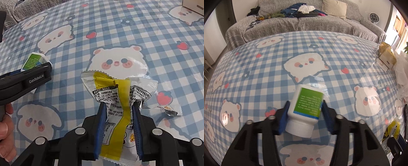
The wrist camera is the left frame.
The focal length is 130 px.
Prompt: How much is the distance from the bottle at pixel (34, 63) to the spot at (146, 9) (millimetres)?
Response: about 284 millimetres

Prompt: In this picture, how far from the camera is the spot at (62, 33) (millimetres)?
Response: about 299 millimetres

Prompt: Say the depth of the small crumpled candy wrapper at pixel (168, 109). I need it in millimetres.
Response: about 161 millimetres

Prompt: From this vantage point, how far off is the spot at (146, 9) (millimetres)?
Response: about 283 millimetres

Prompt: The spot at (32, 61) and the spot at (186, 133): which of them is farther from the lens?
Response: the spot at (32, 61)

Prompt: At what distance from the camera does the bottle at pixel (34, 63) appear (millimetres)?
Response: about 205 millimetres

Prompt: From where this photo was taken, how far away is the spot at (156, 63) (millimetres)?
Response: about 201 millimetres

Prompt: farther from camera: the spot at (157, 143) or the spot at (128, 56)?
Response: the spot at (128, 56)

